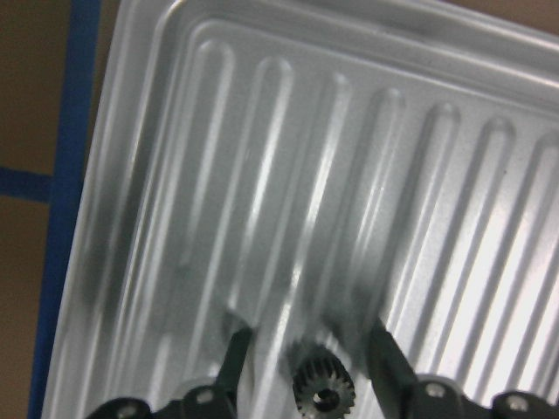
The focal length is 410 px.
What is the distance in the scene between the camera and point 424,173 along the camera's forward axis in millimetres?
146

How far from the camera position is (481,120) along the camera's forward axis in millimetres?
144

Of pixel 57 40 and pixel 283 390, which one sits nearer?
pixel 283 390

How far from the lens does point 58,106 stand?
0.140 m

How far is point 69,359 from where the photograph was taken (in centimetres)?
15.1

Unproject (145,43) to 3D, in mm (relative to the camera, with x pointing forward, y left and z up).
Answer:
(136, 45, 56)

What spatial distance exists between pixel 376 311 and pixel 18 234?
133mm

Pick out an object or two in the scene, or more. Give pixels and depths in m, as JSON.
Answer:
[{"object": "ribbed metal tray", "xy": [262, 174], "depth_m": 0.144}]

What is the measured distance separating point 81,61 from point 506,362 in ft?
0.628

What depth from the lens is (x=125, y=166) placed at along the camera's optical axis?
0.142 m

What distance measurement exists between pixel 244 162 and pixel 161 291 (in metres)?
0.056

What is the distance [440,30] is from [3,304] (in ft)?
0.605

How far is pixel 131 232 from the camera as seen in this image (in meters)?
0.143

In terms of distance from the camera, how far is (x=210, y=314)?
14.9cm

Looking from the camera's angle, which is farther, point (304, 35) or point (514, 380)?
point (514, 380)

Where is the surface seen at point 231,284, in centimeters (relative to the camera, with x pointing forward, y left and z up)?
(14.7, 1.8, -2.7)

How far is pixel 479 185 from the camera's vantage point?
0.482 ft

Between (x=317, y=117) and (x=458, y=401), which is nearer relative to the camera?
(x=458, y=401)
